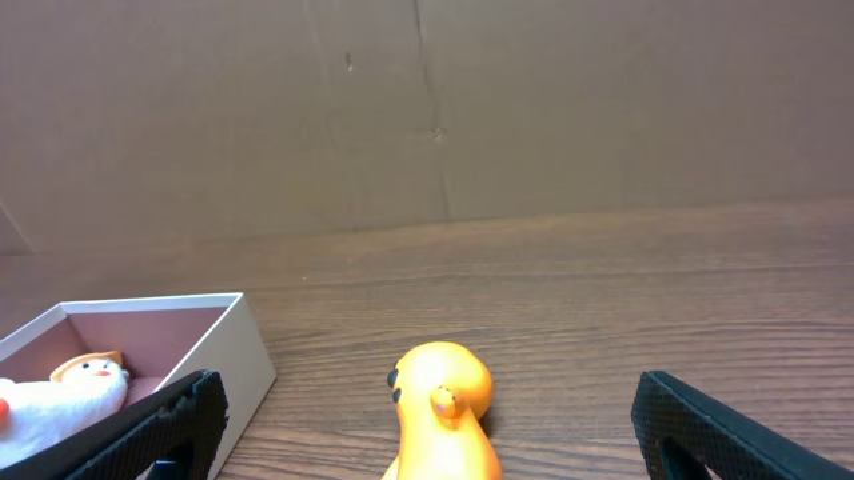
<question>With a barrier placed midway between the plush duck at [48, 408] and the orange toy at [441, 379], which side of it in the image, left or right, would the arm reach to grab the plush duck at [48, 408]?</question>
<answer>left</answer>
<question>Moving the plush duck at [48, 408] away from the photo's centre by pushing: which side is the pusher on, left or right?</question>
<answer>right</answer>
